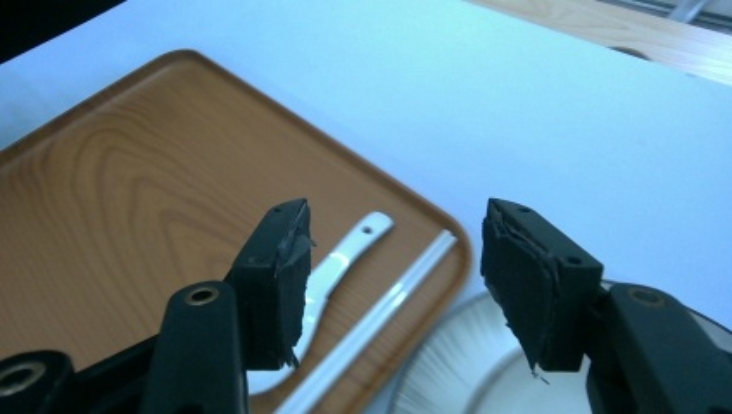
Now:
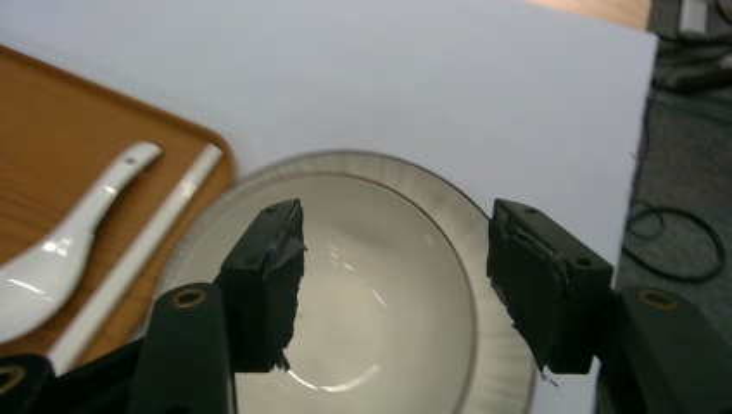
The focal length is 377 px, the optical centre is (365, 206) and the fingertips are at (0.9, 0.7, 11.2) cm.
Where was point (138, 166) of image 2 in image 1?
[374, 237]
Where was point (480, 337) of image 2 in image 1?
out of view
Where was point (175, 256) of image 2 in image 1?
[422, 361]
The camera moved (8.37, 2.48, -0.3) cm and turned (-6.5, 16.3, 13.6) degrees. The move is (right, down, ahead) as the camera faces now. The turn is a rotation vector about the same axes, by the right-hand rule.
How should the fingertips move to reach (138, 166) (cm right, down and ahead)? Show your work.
Match in image 1: (374, 237)
Lens distortion: small
With the camera's turn undone = (374, 237) rotated by (6.5, -16.3, -13.6) degrees = (268, 205)
Parallax in x = 268 - 138 = 130 px
Pixels from centre = 268 - 365 = -97 px
Depth = (focal length · move right - pixels from centre · move ahead) / parallax = (377 · 8.37 - (-97) · (-0.3)) / 130 = (3155.49 - 29.1) / 130 = 3126.39 / 130 = 24.0 cm
Right of the camera = (x - centre x) · depth / focal length = (138 - 365) · 24.0 / 377 = -14.5 cm
Down from the camera = (y - centre y) · depth / focal length = (166 - 206) · 24.0 / 377 = -2.5 cm
From the fingertips = (right, down, depth) - fingertips = (-14.5, -2.5, 24.0) - (0.9, 0.7, 11.2) = (-15.4, -3.2, 12.8) cm
Between the fingers? no
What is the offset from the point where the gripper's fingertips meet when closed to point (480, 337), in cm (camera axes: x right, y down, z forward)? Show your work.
Match in image 1: out of view, so can't triangulate
Depth ≈ 18.5 cm
Right of the camera = (x - centre x) · depth / focal length = (480 - 365) · 18.5 / 377 = 5.6 cm
Down from the camera = (y - centre y) · depth / focal length = (337 - 206) · 18.5 / 377 = 6.4 cm
From the fingertips = (right, down, depth) - fingertips = (5.6, 6.4, 18.5) - (0.9, 0.7, 11.2) = (4.7, 5.7, 7.3) cm
Between the fingers? no
